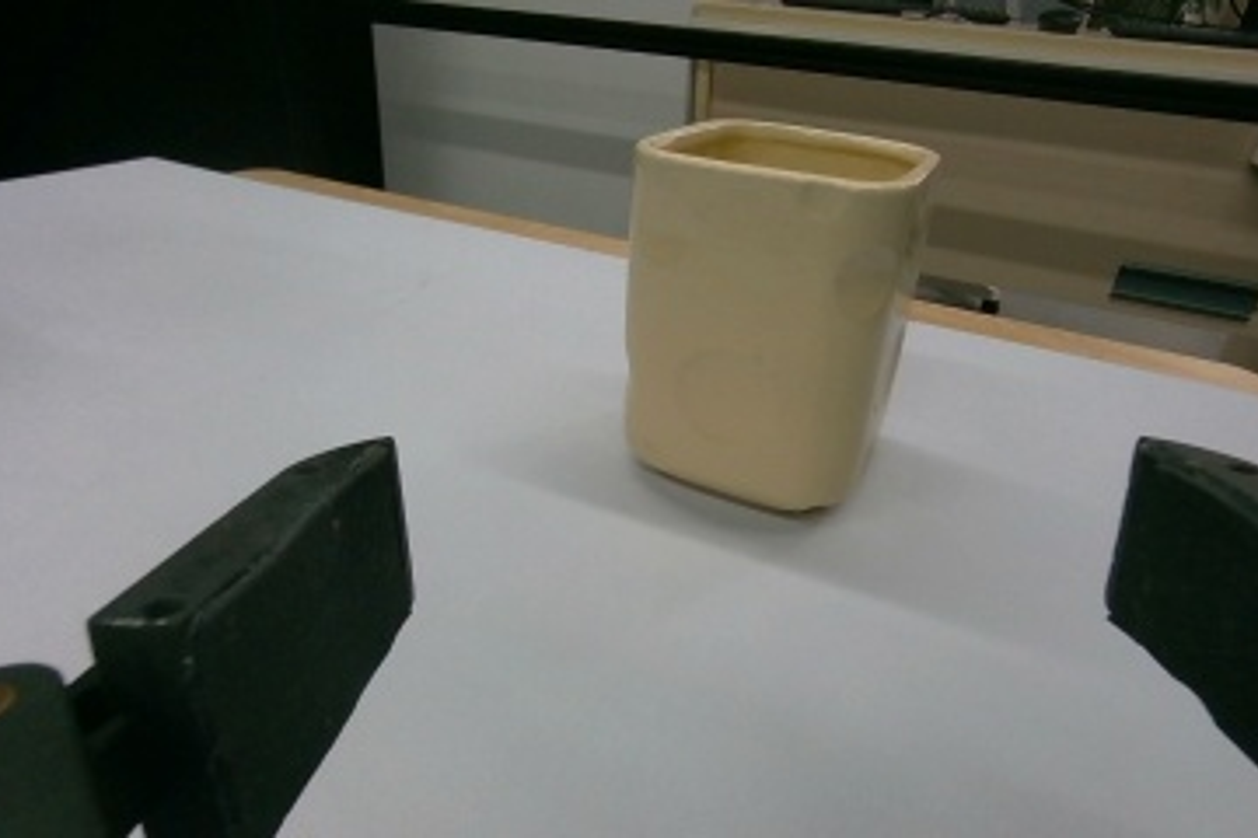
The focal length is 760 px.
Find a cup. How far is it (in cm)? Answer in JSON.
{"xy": [777, 207], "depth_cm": 20.0}
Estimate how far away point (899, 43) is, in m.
1.068
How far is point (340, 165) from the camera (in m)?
1.525
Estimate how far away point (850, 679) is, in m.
0.194
